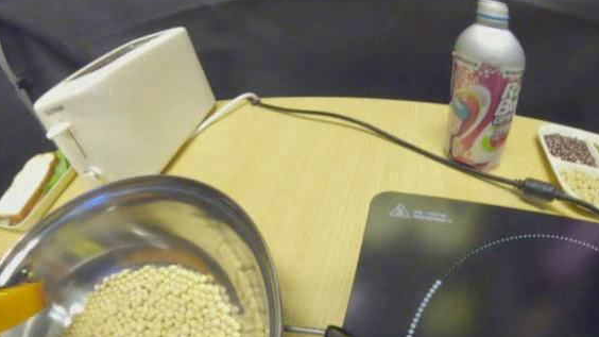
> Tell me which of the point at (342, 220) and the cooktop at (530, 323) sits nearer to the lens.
The cooktop at (530, 323)
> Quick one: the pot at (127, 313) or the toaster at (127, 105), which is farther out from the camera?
The toaster
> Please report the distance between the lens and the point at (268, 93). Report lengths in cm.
61.2 cm
